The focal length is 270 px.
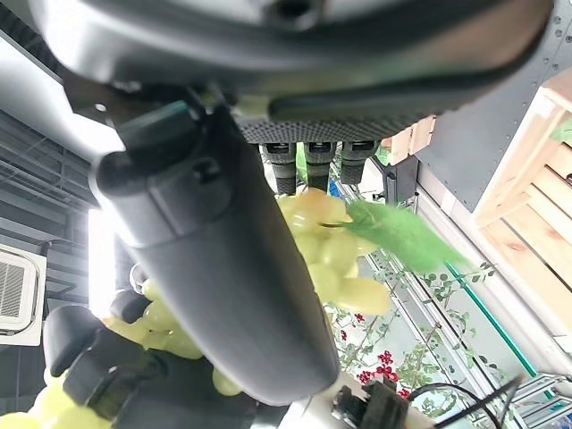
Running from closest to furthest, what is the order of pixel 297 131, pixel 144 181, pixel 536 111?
pixel 144 181 → pixel 297 131 → pixel 536 111

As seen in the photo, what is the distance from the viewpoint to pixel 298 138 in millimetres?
89

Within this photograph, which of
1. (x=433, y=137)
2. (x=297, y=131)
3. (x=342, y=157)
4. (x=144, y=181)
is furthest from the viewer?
(x=433, y=137)

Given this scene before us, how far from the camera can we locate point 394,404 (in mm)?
170

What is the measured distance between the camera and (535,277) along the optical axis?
549 millimetres

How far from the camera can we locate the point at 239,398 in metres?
0.15

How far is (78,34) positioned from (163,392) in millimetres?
143

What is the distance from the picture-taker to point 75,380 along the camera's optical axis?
4.58 inches

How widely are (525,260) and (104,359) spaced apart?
0.75 meters

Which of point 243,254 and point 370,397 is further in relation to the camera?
point 370,397

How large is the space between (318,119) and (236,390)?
0.502 feet

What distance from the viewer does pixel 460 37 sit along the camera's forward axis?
0.04 meters

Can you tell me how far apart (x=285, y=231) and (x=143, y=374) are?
11.4cm

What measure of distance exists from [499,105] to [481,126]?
8.1 cm

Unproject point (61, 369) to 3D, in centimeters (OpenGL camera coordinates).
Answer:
(-10.2, -6.8, -12.3)

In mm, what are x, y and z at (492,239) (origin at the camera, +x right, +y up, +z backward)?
(477, -36, -603)

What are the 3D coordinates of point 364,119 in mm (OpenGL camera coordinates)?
(21, 26, -67)

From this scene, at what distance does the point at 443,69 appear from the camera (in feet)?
0.15

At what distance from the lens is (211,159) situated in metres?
0.05

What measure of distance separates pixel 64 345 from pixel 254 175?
135 mm

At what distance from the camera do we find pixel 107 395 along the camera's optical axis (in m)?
0.12

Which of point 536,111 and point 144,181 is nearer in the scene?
point 144,181
